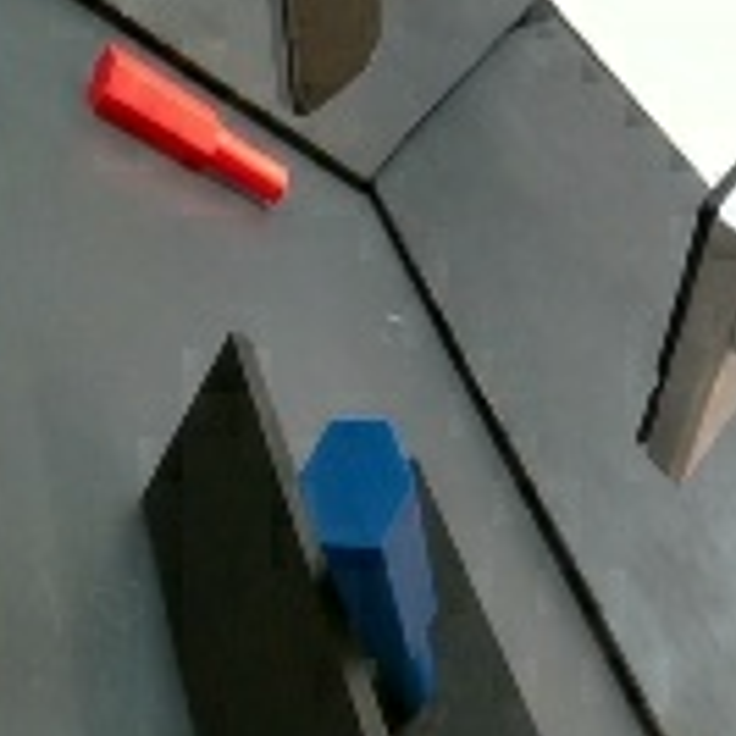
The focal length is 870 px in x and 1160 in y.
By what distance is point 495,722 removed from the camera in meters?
0.240

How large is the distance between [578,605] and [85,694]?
26.8 centimetres

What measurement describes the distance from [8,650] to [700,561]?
1.053ft

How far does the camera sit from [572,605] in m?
0.404

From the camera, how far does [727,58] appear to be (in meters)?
0.671

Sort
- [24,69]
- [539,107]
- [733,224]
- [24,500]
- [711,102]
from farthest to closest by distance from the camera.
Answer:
[711,102], [539,107], [24,69], [24,500], [733,224]

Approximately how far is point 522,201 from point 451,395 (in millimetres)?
145

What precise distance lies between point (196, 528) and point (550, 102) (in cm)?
45.8

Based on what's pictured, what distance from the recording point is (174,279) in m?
0.344

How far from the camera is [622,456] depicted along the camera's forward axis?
1.460ft

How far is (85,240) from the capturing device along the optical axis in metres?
0.317

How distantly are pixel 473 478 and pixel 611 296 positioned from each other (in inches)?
5.85

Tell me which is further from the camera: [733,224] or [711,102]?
[711,102]

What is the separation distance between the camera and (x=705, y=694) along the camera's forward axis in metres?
0.371

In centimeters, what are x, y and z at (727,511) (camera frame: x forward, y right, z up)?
(41.9, 18.0, -5.4)

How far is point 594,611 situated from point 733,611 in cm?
6.4

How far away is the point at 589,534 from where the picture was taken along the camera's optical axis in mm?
423

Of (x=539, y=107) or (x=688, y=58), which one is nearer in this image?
(x=539, y=107)

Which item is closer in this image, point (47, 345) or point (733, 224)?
point (733, 224)

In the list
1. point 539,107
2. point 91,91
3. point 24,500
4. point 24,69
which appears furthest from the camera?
point 539,107

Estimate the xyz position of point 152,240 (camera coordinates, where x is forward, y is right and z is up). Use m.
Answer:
(0.350, -0.084, 0.038)

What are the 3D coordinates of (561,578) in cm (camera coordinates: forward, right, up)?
(41.4, 9.4, -7.7)

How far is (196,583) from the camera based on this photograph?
0.225 meters
